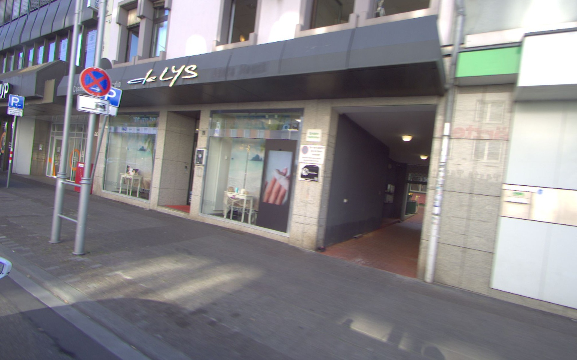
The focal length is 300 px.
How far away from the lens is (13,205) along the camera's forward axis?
25.5ft

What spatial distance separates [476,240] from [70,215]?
28.9 feet

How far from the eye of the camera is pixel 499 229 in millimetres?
4688

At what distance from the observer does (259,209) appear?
23.0 feet

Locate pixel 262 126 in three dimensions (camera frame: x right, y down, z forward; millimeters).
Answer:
(-721, -1564, 7846)

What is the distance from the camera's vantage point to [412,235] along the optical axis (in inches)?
426

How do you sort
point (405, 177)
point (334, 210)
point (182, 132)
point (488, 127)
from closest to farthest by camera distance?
point (488, 127), point (334, 210), point (182, 132), point (405, 177)

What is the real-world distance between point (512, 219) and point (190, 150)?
8.77 metres

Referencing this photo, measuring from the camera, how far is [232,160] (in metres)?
8.31

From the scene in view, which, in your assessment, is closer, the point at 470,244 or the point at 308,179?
the point at 470,244

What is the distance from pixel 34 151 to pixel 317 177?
17805 millimetres

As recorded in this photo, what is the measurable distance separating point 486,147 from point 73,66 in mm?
6851

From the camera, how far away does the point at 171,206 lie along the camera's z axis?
9.38 meters

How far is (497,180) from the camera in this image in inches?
185

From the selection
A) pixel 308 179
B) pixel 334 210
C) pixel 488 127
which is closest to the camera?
pixel 488 127

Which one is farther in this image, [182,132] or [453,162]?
[182,132]

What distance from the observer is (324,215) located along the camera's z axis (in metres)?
6.45

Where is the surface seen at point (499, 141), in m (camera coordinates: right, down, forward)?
(3.34, -0.72, 4.71)

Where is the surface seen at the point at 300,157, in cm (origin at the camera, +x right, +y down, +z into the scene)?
(23, -66, 654)

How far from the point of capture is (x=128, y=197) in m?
9.90

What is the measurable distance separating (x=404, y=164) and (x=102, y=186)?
13.8 meters

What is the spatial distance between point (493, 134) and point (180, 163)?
8382 millimetres

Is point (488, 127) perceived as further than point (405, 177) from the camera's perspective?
No
